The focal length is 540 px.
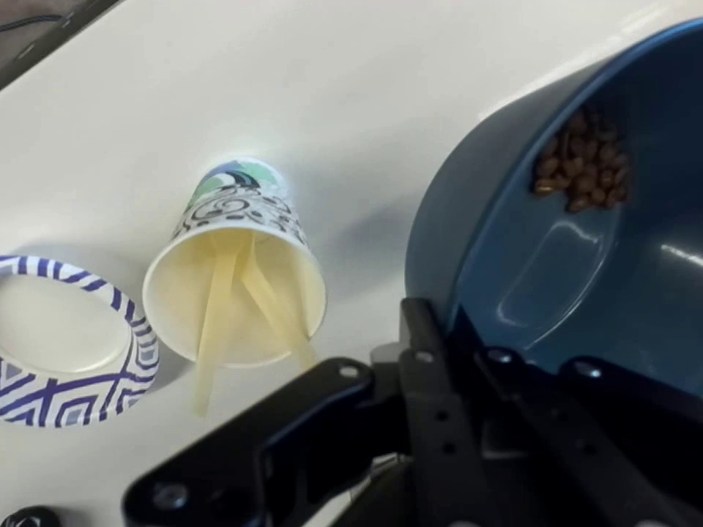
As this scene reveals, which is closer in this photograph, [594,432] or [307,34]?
[594,432]

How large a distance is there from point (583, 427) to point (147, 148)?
0.302 metres

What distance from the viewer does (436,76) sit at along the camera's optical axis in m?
0.329

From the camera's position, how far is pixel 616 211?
239 mm

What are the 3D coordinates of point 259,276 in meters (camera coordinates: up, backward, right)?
(-0.007, -0.307, -0.053)

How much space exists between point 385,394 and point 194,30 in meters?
0.251

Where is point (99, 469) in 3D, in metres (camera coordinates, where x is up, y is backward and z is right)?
(-0.194, -0.499, -0.237)

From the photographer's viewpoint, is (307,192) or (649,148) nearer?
(649,148)

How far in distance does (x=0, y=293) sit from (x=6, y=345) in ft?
0.162

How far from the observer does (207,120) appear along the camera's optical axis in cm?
32.3

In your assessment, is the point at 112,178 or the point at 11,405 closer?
the point at 112,178

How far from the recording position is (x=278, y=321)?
0.288m

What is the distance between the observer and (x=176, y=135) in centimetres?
32.5

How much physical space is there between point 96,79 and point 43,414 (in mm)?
257

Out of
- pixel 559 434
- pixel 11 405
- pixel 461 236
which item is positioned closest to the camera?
pixel 559 434

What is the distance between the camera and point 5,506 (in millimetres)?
511

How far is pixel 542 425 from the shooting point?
3.77 inches

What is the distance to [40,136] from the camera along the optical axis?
0.314 m

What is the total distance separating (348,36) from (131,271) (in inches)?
8.50

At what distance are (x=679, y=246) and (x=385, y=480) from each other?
0.199 meters

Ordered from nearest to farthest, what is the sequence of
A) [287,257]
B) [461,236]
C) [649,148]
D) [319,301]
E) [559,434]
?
[559,434] → [461,236] → [649,148] → [319,301] → [287,257]

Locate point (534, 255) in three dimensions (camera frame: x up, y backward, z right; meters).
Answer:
(0.004, -0.239, 0.081)

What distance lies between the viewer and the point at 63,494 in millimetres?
513
